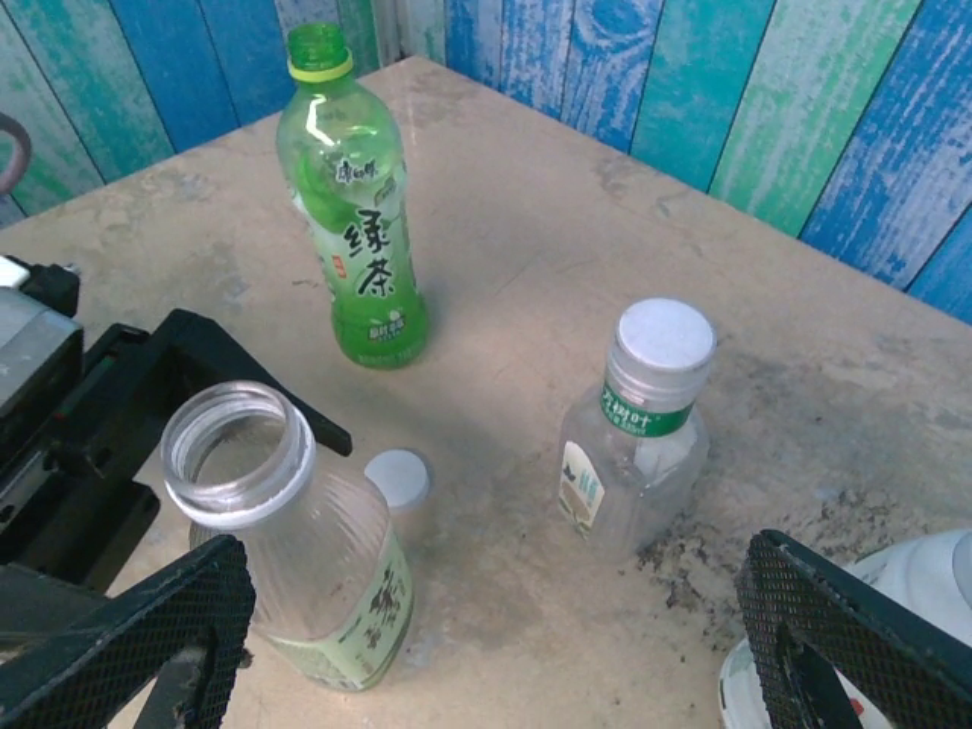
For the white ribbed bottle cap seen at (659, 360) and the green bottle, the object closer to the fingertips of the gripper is the white ribbed bottle cap.
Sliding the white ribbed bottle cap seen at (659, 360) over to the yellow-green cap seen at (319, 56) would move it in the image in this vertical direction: up.
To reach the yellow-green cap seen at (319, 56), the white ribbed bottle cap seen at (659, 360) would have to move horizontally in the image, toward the left.
